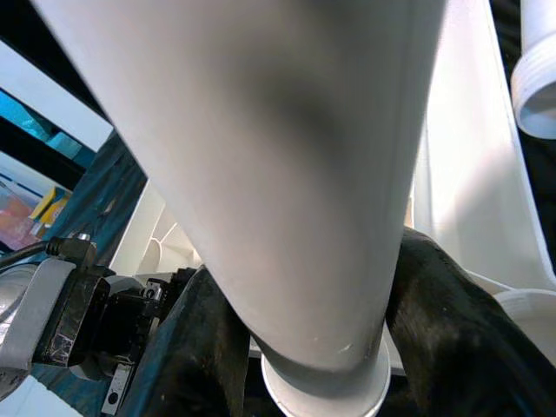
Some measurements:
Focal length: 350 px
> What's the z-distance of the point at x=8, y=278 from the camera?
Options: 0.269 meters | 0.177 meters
0.177 meters
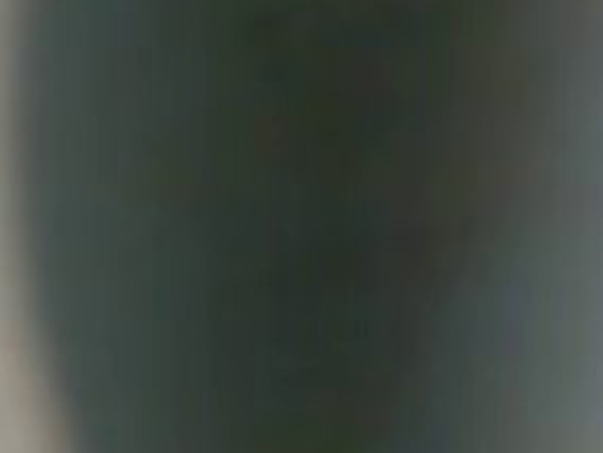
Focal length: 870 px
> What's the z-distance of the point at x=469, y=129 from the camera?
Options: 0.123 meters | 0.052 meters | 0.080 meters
0.052 meters
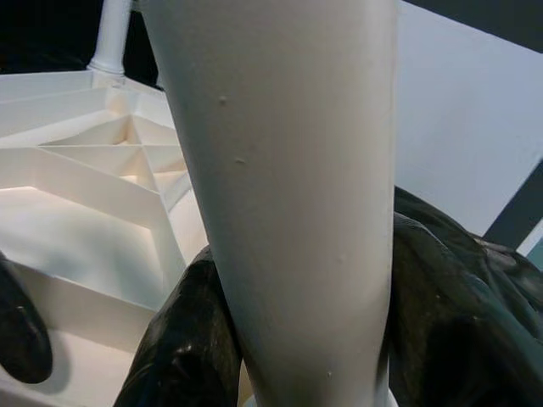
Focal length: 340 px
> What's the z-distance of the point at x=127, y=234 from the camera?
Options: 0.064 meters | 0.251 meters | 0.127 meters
0.251 meters
